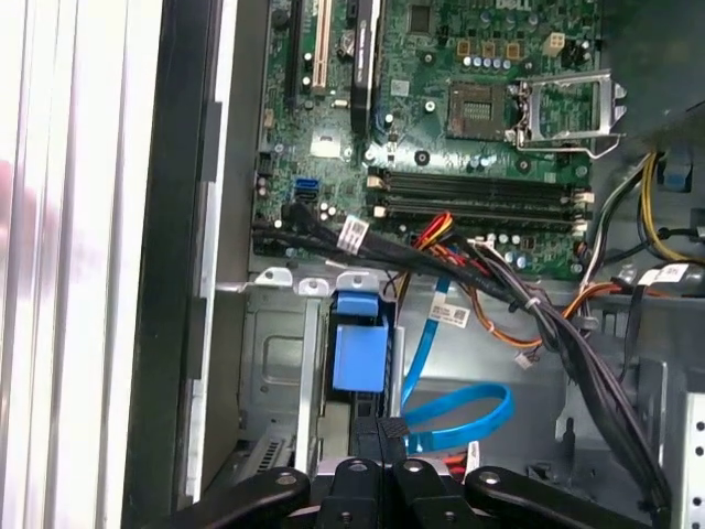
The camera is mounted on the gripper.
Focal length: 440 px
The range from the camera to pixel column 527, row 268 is 32 cm.
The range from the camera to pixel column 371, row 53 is 25 cm.
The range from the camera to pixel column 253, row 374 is 33 cm.
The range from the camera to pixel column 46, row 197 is 34 cm.
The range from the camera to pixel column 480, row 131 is 32 cm.
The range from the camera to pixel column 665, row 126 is 26 cm.
